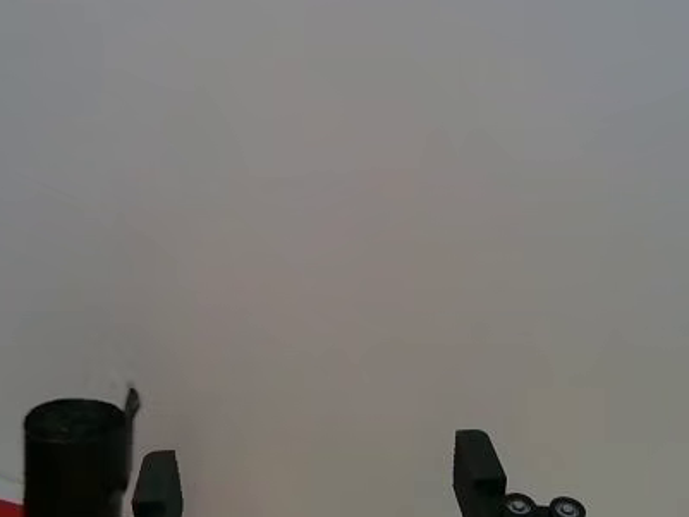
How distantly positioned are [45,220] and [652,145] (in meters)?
0.342

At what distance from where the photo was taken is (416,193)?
34.7cm

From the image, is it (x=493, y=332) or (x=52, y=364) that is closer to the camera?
(x=493, y=332)

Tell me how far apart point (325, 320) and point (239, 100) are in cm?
13.0

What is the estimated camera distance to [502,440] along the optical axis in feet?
1.226

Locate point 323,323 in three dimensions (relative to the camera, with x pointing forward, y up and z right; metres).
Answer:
(0.382, -0.037, -0.012)

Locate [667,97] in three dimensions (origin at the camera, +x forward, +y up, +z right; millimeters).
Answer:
(303, 71, 141)

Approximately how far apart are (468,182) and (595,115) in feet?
0.212

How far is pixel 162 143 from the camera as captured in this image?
377 millimetres

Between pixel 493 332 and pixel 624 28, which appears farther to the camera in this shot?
pixel 493 332

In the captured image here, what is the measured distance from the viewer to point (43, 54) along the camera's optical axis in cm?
38.0

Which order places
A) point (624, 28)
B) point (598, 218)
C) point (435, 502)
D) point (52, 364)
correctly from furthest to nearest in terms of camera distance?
point (52, 364) → point (435, 502) → point (598, 218) → point (624, 28)

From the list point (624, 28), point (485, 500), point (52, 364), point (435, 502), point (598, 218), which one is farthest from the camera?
point (52, 364)

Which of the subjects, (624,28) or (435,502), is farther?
(435,502)

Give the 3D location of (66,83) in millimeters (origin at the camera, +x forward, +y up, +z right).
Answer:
(382, 102, -162)

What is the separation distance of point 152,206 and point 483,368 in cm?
20.8

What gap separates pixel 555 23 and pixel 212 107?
177 millimetres

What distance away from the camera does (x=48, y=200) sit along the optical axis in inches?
16.04

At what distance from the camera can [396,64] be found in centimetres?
33.0

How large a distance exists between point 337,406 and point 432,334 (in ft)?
0.243

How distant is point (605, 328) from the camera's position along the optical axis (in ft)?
1.119

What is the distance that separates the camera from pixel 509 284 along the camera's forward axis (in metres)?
0.348

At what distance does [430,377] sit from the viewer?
37.5 cm
